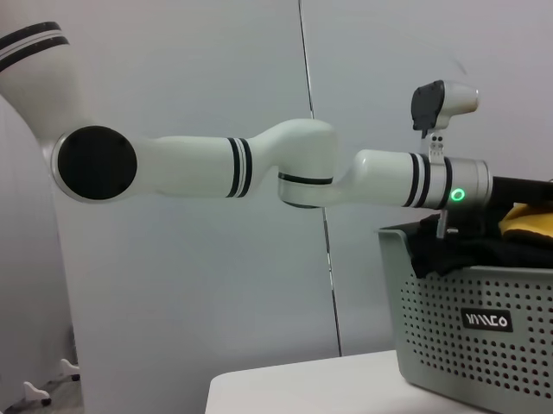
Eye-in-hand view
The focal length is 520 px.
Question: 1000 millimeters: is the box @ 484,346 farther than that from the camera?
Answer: No

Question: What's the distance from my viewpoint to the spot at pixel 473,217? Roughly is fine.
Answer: 576 millimeters

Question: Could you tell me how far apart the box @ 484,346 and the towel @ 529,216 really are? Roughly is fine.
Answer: 145 millimeters

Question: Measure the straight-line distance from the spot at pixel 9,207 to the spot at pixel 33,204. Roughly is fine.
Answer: 142 millimeters

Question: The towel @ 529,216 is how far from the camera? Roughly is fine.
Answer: 560 millimeters

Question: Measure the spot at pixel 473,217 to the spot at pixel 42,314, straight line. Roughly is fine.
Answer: 3422 millimeters

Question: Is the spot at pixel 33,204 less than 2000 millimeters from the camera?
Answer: No

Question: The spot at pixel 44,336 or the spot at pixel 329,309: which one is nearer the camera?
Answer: The spot at pixel 329,309

